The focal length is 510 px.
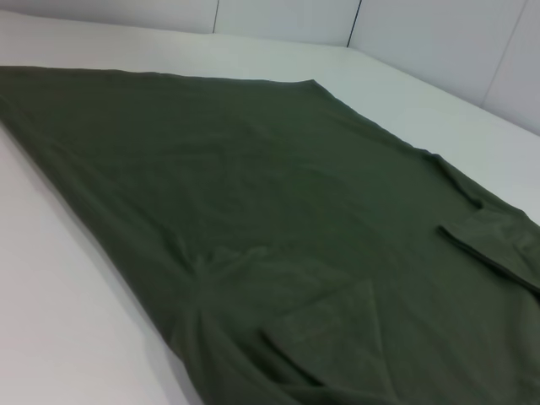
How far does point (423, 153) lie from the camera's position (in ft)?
2.183

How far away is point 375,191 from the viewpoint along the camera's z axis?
1.764ft

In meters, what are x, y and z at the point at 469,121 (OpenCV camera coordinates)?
(0.359, -0.149, 0.909)

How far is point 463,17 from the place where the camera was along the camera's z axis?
3.396 feet

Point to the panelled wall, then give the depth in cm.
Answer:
[423,34], 111.1 cm

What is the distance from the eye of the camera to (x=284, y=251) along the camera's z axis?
1.294 feet

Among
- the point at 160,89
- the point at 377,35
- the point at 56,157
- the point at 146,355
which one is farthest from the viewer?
the point at 377,35

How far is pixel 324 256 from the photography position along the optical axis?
1.313 feet

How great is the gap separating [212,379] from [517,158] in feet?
2.190

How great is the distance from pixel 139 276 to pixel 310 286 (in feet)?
0.385

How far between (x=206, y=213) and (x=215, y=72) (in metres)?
0.435

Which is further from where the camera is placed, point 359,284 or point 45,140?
point 45,140

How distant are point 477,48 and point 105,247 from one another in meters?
0.918

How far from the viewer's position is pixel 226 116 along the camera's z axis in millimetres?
633

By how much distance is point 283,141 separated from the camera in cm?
60.5

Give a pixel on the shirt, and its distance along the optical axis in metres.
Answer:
[253, 212], 0.438 metres

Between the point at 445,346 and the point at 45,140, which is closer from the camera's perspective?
the point at 445,346

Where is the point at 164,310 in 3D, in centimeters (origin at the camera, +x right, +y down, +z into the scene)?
(-6.0, 6.3, 30.7)

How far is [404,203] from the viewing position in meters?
0.525
